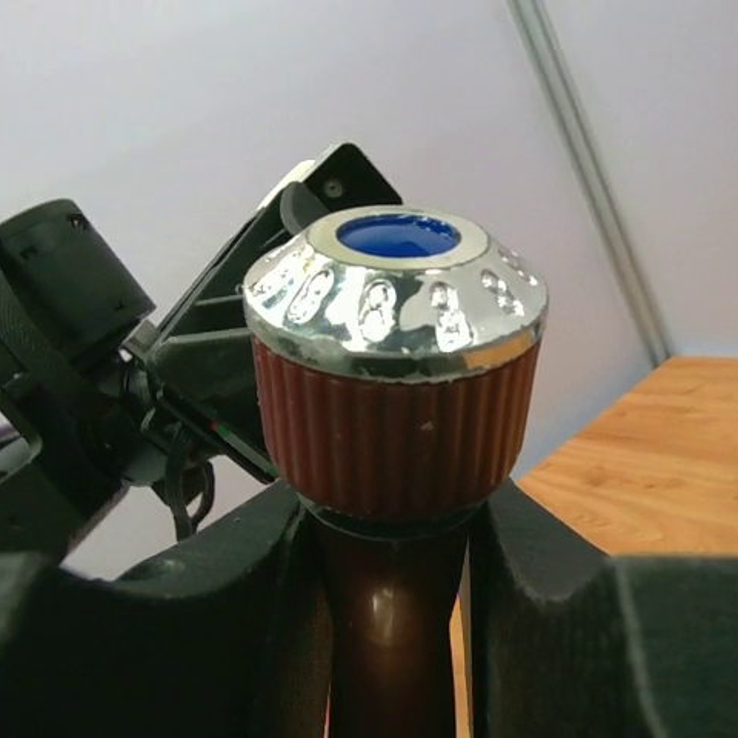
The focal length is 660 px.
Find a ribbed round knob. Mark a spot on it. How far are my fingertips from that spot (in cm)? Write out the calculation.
Where the fingertips would meet: at (405, 452), depth: about 14.9 cm
Ribbed round knob: at (395, 303), depth: about 7.0 cm
Forward = object depth - fingertip depth = 7.0 - 14.9 = -7.9 cm
Right of the fingertips: about 0.2 cm
Down from the fingertips: about -2.6 cm
Distance = sqrt(forward^2 + right^2 + down^2) = sqrt((-7.9)^2 + 0.2^2 + (-2.6)^2) = 8.3 cm
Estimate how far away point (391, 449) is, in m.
0.07
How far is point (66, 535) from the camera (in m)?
0.28
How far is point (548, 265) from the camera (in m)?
0.88
